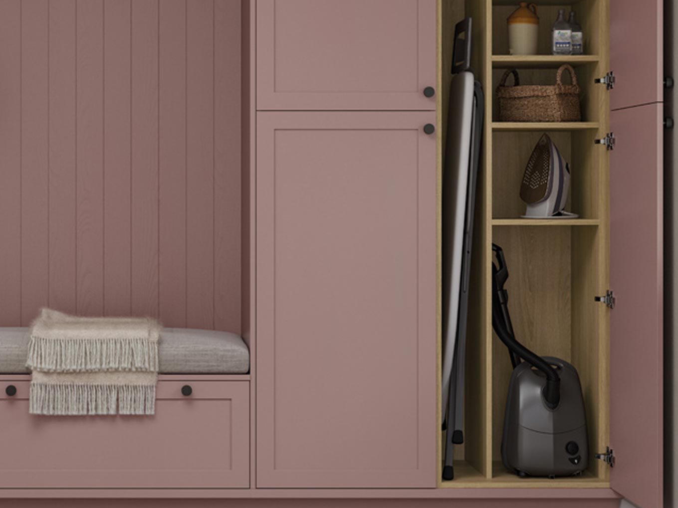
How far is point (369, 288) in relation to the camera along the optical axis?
10.9 feet

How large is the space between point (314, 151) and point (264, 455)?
1.02 m

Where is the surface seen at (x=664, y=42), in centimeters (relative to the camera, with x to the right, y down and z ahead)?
(100, -65, 311)

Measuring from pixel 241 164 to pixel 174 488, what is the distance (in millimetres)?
1254

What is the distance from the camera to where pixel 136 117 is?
3.82 m

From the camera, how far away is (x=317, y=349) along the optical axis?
3.31 meters

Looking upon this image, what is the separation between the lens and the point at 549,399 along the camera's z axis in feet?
11.2

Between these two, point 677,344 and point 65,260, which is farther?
point 65,260

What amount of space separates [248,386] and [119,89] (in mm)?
1290

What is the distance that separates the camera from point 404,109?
10.9 ft

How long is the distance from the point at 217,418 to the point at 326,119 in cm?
105

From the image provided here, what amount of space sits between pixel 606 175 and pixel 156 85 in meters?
1.70

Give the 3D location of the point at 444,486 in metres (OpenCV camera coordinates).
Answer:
(0.35, 0.78, 3.36)

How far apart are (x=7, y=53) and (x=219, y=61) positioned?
80 cm

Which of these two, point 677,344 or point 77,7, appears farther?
point 77,7

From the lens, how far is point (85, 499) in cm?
336

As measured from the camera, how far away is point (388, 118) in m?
3.31

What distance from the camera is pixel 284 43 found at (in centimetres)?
328

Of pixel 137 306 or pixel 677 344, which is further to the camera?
pixel 137 306

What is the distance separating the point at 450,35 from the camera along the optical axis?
12.5ft

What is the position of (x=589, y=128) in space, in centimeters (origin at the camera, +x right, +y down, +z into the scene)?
(86, -43, 348)
